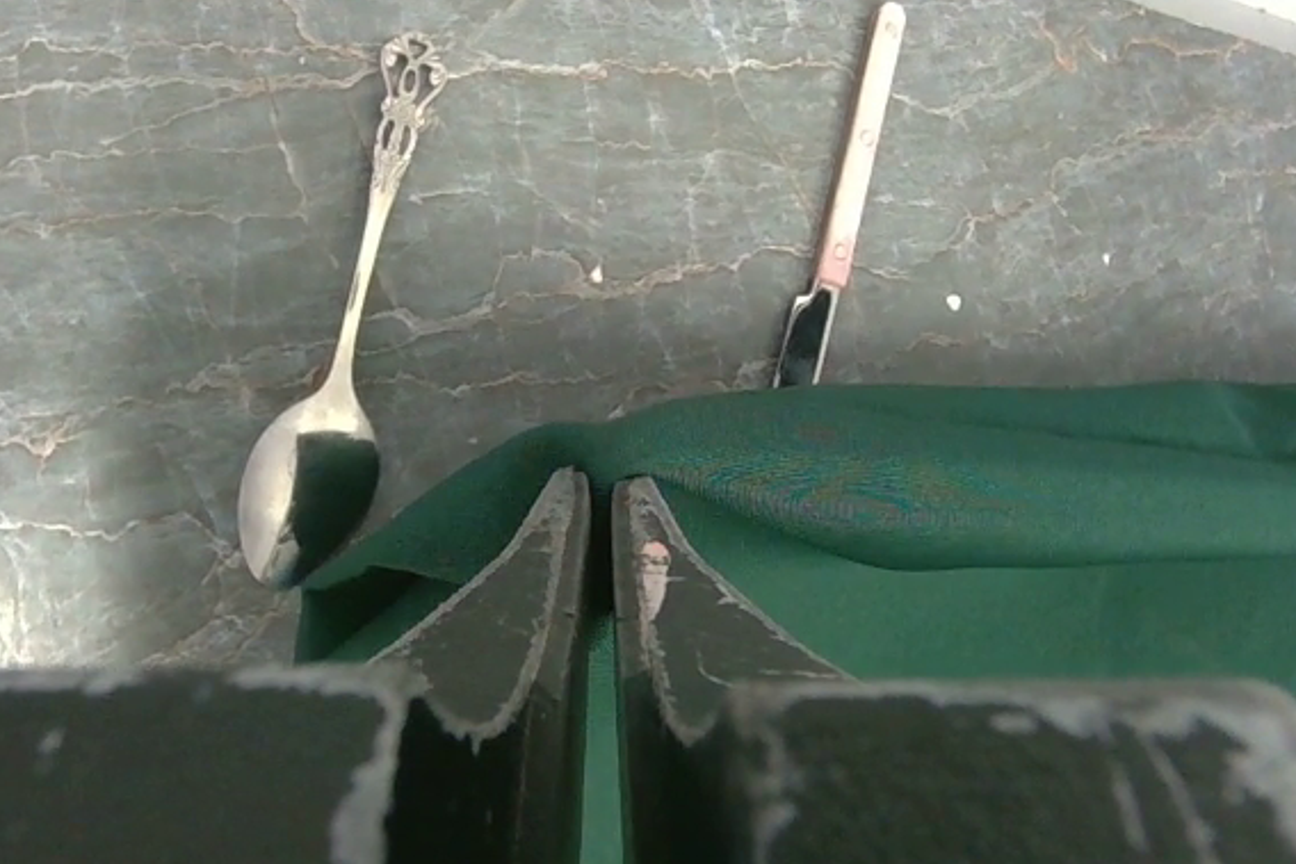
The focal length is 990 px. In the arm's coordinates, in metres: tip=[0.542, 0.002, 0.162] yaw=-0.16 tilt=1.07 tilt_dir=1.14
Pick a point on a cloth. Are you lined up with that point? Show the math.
Cloth: at (970, 514)
Going straight down, the gripper lands at: (380, 495)
Gap right in the image ≈ 0.116 m
Gap up in the image ≈ -0.006 m
Image right, in the arm's axes = (cos(yaw), sin(yaw)) = (cos(-0.16), sin(-0.16)) = (0.987, -0.159)
Image up, in the arm's axes = (-sin(yaw), cos(yaw)) = (0.159, 0.987)
Move = gap right · image right + gap up · image up = 0.116 · (0.987, -0.159) + (-0.006) · (0.159, 0.987) = (0.114, -0.024) m
Goal = tip + move = (0.542, 0.002) + (0.114, -0.024) = (0.656, -0.022) m
Length of the move = √(0.114² + (-0.024)²) = 0.116 m
Lined up (within 0.02 m)? 0.116 ≥ 0.02, so no
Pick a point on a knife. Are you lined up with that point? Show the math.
Knife: at (808, 320)
Going straight down, the gripper lands at: (380, 495)
Gap right in the image ≈ 0.152 m
Gap up in the image ≈ 0.061 m
Image right, in the arm's axes = (cos(yaw), sin(yaw)) = (cos(-0.16), sin(-0.16)) = (0.987, -0.159)
Image up, in the arm's axes = (-sin(yaw), cos(yaw)) = (0.159, 0.987)
Move = gap right · image right + gap up · image up = 0.152 · (0.987, -0.159) + 0.061 · (0.159, 0.987) = (0.160, 0.036) m
Goal = tip + move = (0.542, 0.002) + (0.160, 0.036) = (0.702, 0.038) m
Length of the move = √(0.160² + 0.036²) = 0.164 m
Lined up (within 0.02 m)? 0.164 ≥ 0.02, so no
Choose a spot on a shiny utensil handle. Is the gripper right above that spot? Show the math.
Shiny utensil handle: at (891, 23)
Going straight down, the gripper lands at: (380, 495)
Gap right in the image ≈ 0.189 m
Gap up in the image ≈ 0.177 m
Image right, in the arm's axes = (cos(yaw), sin(yaw)) = (cos(-0.16), sin(-0.16)) = (0.987, -0.159)
Image up, in the arm's axes = (-sin(yaw), cos(yaw)) = (0.159, 0.987)
Move = gap right · image right + gap up · image up = 0.189 · (0.987, -0.159) + 0.177 · (0.159, 0.987) = (0.215, 0.145) m
Goal = tip + move = (0.542, 0.002) + (0.215, 0.145) = (0.757, 0.147) m
Length of the move = √(0.215² + 0.145²) = 0.259 m
Lined up (within 0.02 m)? 0.259 ≥ 0.02, so no
